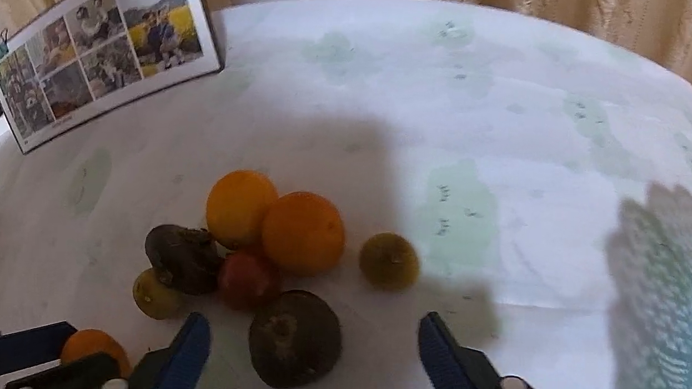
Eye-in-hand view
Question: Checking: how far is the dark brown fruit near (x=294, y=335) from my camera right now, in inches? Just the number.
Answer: 5.0

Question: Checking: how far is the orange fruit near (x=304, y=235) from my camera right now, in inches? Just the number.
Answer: 5.7

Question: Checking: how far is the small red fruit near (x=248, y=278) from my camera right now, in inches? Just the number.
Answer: 5.7

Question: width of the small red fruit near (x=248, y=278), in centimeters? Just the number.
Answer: 2.8

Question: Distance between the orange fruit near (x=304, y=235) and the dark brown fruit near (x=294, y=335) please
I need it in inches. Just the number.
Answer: 1.7

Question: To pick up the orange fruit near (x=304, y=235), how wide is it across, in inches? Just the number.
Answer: 1.4

